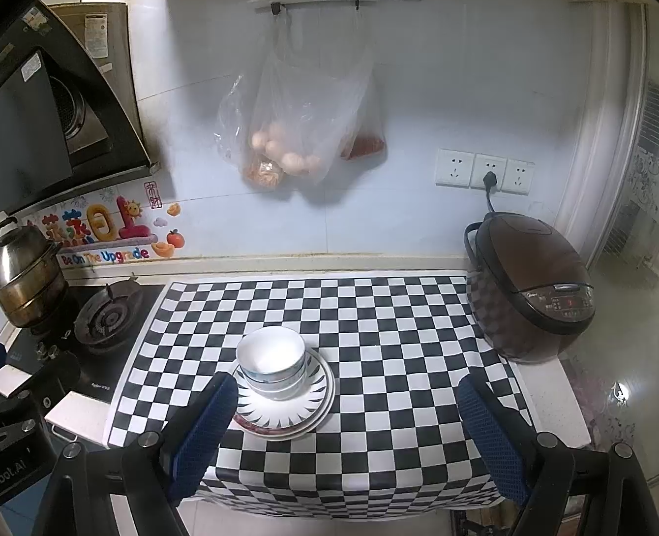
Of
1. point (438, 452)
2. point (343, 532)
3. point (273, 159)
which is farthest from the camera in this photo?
point (343, 532)

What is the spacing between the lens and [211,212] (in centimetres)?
71.4

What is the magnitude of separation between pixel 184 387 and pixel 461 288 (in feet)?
2.210

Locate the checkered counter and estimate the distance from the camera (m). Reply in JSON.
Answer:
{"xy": [388, 323], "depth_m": 0.640}

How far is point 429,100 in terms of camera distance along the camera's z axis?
0.528 m

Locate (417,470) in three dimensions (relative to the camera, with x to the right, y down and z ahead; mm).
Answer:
(133, 313, 383)

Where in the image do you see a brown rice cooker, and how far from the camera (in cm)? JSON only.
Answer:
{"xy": [528, 288], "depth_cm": 42.8}

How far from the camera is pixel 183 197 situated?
0.685 metres

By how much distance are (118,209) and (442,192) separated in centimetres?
85.6

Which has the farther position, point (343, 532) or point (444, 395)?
point (343, 532)

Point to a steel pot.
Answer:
[22, 278]

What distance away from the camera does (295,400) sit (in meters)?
0.471

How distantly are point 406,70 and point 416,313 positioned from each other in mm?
520

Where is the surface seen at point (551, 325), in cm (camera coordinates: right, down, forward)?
(36.5, 8.8, 40.0)

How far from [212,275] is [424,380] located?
611 millimetres

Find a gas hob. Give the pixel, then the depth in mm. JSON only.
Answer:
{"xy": [103, 323], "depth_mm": 634}

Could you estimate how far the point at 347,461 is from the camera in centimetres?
40.5

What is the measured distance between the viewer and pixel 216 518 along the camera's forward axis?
823 mm

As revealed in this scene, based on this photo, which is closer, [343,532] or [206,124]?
[206,124]

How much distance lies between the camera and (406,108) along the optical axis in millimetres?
544

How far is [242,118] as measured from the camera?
0.497 metres
